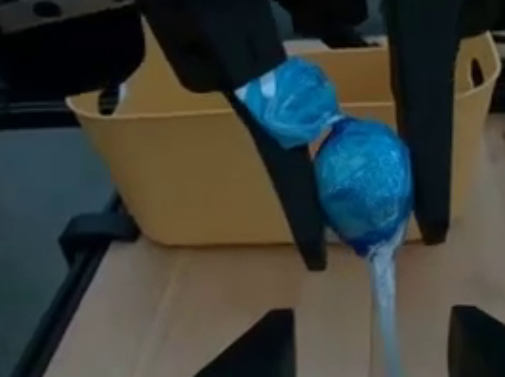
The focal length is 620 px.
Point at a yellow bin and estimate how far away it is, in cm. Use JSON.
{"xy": [172, 139], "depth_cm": 37.6}
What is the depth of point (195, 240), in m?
0.440
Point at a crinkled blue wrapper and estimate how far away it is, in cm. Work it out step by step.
Location: (363, 164)
Edge pixels: (363, 120), (363, 254)
Span in the image = 254 - 120 = 134 px
Real span ~ 2.6 cm
Distance = focal length * real span / span in the image = 620 * 2.6 / 134 = 12.0 cm
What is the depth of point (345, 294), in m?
0.401
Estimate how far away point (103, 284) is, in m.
0.432
